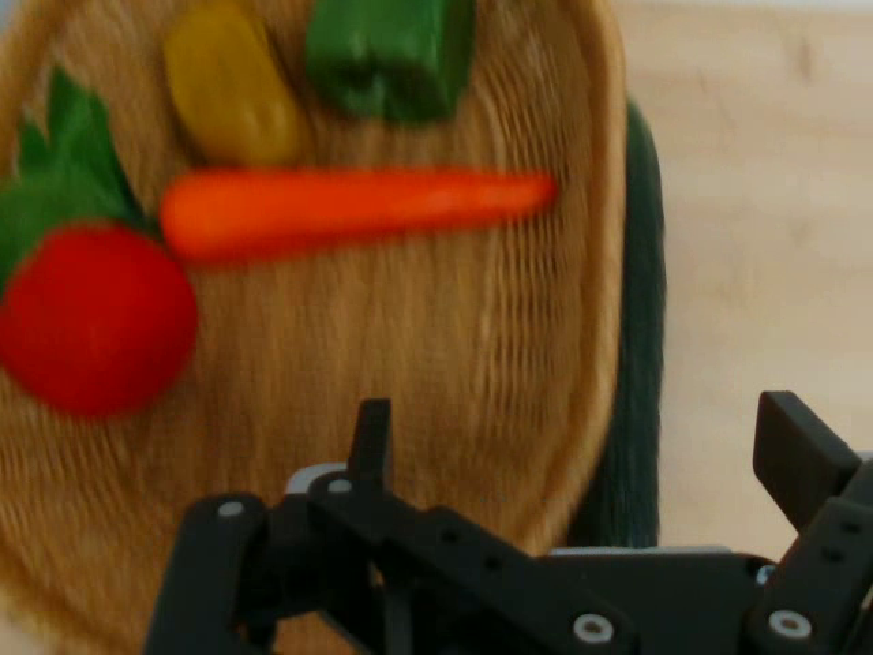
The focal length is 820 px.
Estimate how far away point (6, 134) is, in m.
0.368
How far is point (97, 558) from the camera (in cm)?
34.1
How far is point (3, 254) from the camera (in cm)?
34.4
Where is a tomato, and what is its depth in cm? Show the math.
Pixel: (96, 321)
Opposite edges: (45, 403), (153, 240)
Apparent span = √((153 - 45)² + (403 - 240)²) = 196 px
Physical span ≈ 8.1 cm
Depth = focal length · physical span / apparent span = 820 · 8.1 / 196 = 33.9 cm
